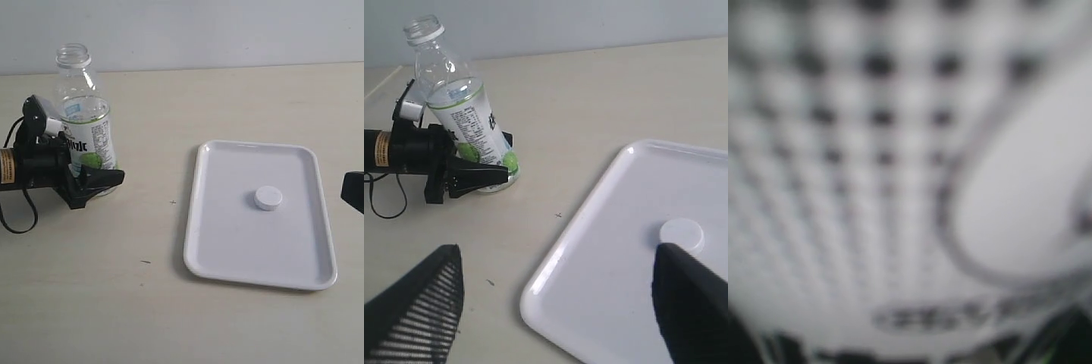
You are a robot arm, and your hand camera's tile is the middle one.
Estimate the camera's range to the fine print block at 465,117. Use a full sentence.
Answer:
The camera sees the fine print block at 465,117 at a depth of 0.411 m.
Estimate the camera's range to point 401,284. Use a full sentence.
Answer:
The camera sees point 401,284 at a depth of 0.092 m.
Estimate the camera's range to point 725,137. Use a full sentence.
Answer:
The camera sees point 725,137 at a depth of 0.432 m.
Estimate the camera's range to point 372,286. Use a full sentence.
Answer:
The camera sees point 372,286 at a depth of 0.479 m.
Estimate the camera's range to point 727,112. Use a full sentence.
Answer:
The camera sees point 727,112 at a depth of 0.458 m.
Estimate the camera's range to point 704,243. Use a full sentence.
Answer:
The camera sees point 704,243 at a depth of 0.349 m.
